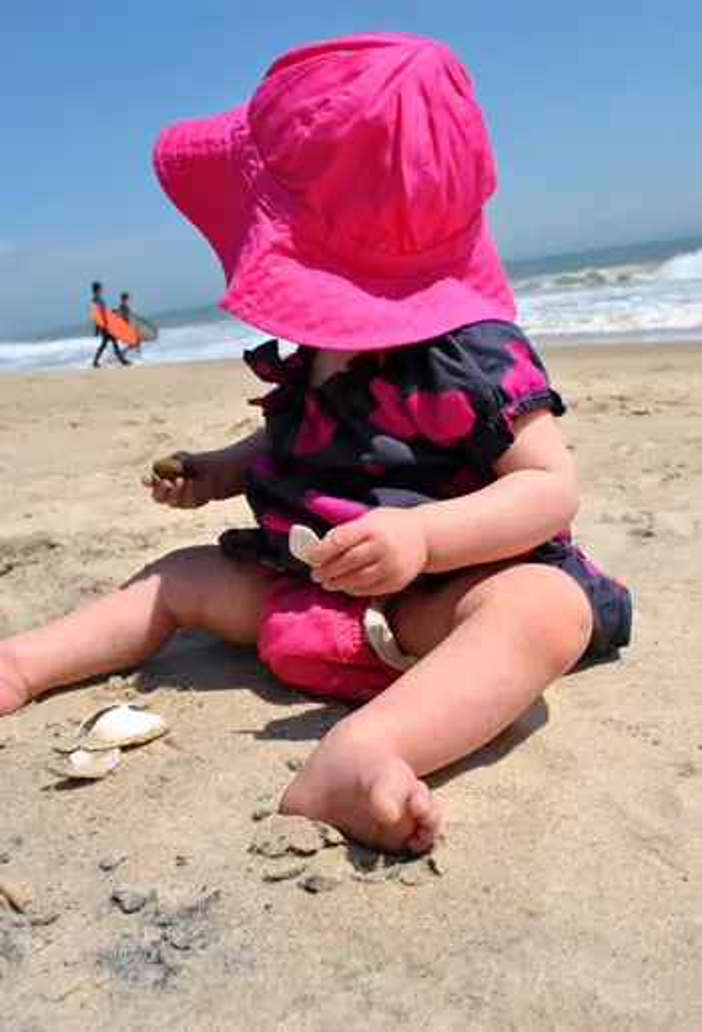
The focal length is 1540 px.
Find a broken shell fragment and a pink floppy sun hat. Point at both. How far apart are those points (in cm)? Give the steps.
Broken shell fragment: pixel (117, 730), depth ~ 106.5 cm
Pink floppy sun hat: pixel (347, 197), depth ~ 105.8 cm
Gap in the image plane ~ 39.9 cm
Depth gap = 106.5 - 105.8 = 0.7 cm
Total distance = sqrt(gap in the image plane**2 + depth gap**2) = sqrt(39.9**2 + 0.7**2) = 39.9 cm
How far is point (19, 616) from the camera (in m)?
1.361
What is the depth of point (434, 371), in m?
1.061
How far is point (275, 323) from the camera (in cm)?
105.7
